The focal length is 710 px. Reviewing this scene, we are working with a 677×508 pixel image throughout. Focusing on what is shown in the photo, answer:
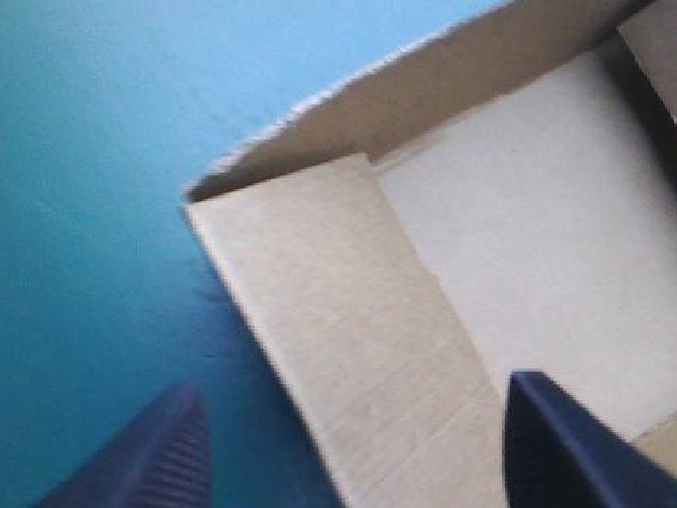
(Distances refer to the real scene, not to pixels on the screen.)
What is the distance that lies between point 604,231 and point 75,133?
0.258 m

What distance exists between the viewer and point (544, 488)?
0.098 meters

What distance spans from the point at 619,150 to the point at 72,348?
27.9 cm

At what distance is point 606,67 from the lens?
0.361 meters

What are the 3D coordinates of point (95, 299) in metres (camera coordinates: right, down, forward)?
(-0.111, 0.021, 0.330)

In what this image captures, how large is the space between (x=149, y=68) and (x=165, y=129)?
0.099 ft

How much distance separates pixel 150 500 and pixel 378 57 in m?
0.294

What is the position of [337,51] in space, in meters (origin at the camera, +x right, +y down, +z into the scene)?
(-0.001, -0.100, 0.350)

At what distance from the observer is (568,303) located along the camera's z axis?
345mm

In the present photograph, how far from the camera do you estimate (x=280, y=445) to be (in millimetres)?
333

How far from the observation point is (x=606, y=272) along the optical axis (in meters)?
0.349

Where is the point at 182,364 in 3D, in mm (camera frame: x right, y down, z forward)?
(-72, 51, 332)

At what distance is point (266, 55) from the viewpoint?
1.135ft

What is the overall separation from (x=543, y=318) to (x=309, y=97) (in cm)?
15.6

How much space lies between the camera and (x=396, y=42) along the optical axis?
352 mm

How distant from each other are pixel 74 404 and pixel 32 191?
0.099m

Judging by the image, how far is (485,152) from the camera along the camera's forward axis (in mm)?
349

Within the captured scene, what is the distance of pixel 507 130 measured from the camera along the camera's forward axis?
35.1 cm
